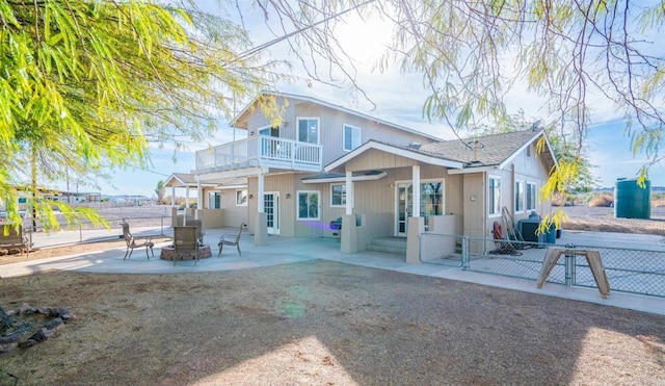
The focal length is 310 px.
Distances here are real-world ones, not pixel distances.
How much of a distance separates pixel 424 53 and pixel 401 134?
54.0 ft

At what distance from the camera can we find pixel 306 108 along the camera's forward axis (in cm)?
1477

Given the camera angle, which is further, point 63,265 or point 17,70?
point 63,265

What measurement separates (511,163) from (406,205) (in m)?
4.28

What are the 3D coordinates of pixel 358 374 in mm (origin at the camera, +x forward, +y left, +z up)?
(3129, -264, -1799)

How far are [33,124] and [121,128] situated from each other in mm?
648

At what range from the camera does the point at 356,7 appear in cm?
257

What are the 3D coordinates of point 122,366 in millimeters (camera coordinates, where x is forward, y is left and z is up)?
(3252, 2176, -1794)

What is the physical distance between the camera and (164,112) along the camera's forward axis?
13.2 feet

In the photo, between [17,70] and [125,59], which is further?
[125,59]

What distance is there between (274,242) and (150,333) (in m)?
9.04

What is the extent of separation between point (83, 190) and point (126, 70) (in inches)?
136

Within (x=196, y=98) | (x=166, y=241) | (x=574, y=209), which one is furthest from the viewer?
(x=574, y=209)

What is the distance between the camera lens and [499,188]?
36.6ft

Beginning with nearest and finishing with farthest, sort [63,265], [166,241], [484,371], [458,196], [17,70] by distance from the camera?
[17,70] → [484,371] → [63,265] → [458,196] → [166,241]

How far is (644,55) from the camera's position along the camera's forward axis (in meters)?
2.22

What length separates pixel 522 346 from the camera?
3.71m

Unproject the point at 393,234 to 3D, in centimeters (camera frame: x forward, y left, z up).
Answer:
(1198, -232, -158)

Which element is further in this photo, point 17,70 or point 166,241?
point 166,241

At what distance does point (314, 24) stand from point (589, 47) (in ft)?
7.10

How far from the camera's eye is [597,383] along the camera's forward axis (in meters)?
2.98

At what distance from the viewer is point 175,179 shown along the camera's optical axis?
1956 centimetres

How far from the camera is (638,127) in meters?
2.43
